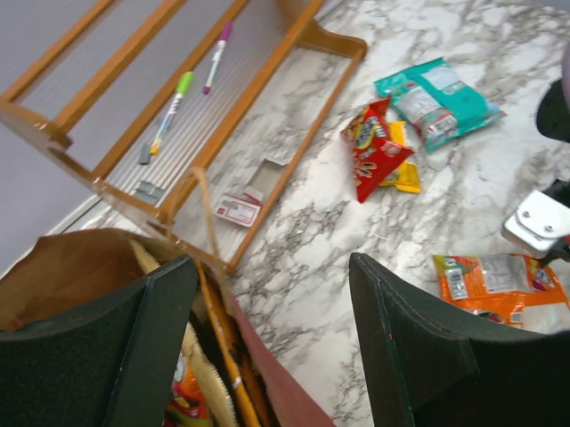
Find how much deeper the spot at 308,173 is than the spot at 142,129 in this image. Use inches. Digits only. 4.4
What's the additional depth of the spot at 87,98 compared with the spot at 363,303? Use inches. Digits only. 7.2
Guess how far the spot at 81,326 is from the lens. Use inches. Digits only. 2.9
Tell me how far into the scene the spot at 169,129 sits, measured from the camera. Use inches. Digits only. 18.3
how far apart the spot at 363,303 and the spot at 142,129
Use inches. Digits only. 17.3
From the spot at 81,326, how far is the spot at 491,405? Use inches. Digits only. 3.1
Given 1.3 inches, is the spot at 491,405 nearer the camera than that? Answer yes or no. No.
Determine the distance from the spot at 169,129 to the spot at 87,98. Use inches. Digits only. 6.3
